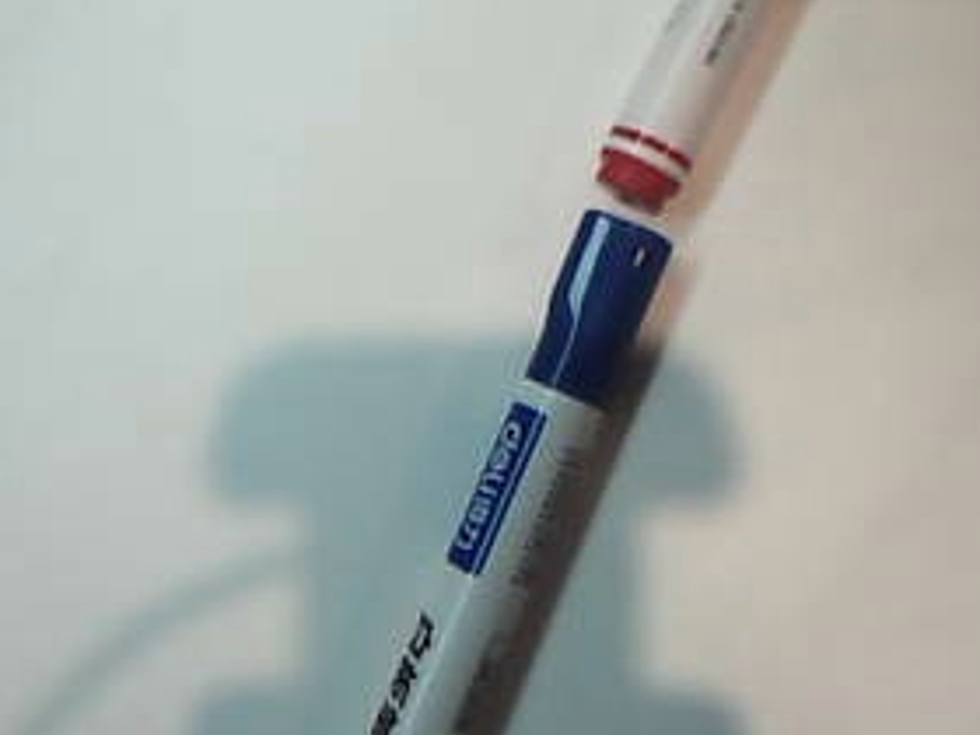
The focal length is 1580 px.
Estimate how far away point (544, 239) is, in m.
0.279
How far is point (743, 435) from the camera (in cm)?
26.8
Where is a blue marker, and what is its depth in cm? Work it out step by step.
Pixel: (453, 638)
Edge pixels: (412, 614), (503, 652)
Size in the image = sqrt((503 - 412)^2 + (652 - 614)^2) = 99 px
Actual size: about 1.6 cm
Depth = focal length * actual size / size in the image = 1580 * 1.6 / 99 = 25.5 cm
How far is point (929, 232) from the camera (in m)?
0.270
